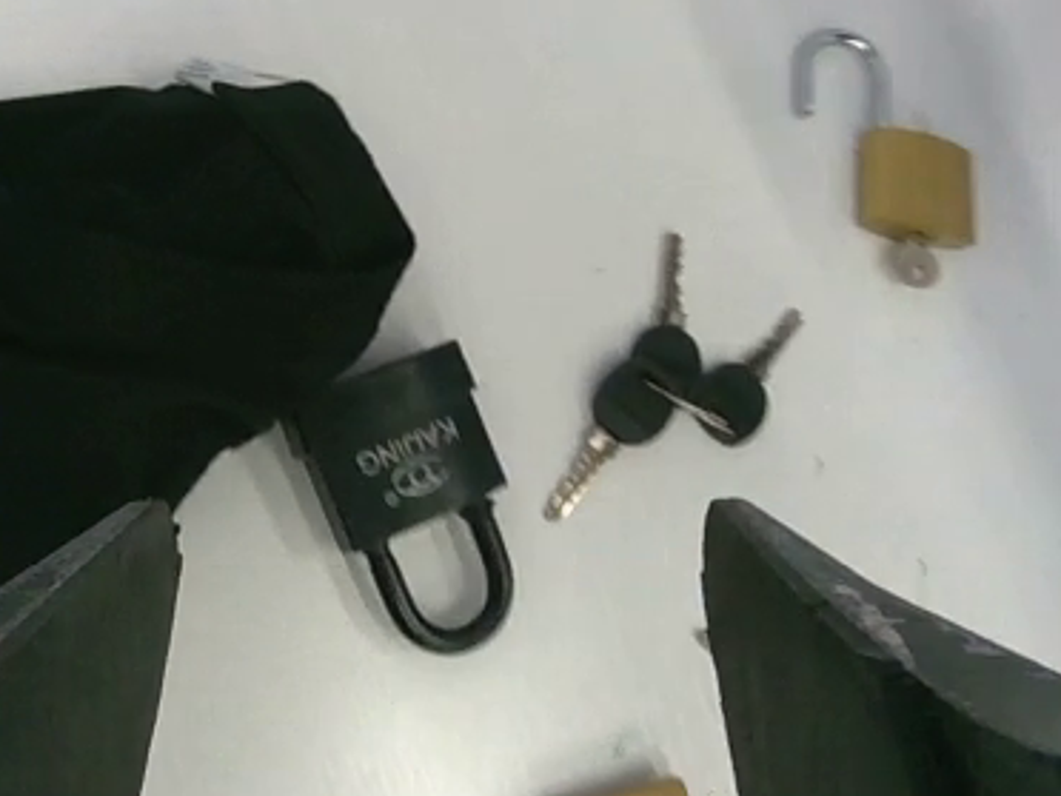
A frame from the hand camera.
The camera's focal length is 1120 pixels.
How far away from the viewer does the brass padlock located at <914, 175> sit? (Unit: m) 0.424 metres
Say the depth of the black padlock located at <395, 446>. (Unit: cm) 31.7 centimetres
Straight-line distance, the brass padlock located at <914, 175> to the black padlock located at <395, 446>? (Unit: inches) 9.5 inches
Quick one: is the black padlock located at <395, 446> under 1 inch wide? No
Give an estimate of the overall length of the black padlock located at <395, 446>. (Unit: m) 0.086 metres
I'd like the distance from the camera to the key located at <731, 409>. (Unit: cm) 38.4 centimetres
